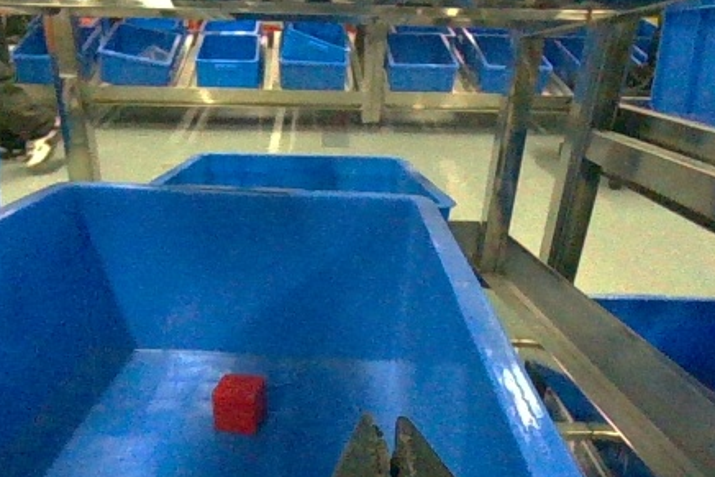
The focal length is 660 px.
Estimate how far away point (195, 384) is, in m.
0.603
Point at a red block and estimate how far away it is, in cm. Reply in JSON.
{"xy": [238, 397], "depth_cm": 52.1}
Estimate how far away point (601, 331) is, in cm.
72.2
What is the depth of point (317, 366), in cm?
64.1
